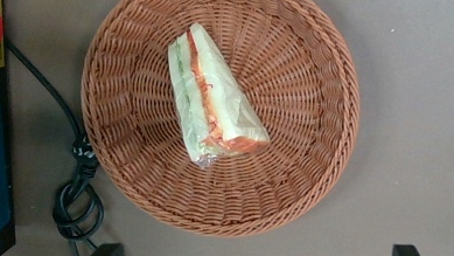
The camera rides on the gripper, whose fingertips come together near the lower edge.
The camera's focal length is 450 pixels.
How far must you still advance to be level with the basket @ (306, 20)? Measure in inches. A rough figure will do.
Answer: around 12 in
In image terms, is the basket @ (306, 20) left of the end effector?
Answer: no
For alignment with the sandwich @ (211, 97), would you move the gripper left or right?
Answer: left
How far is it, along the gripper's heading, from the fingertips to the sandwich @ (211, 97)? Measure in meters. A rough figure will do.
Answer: around 0.27 m
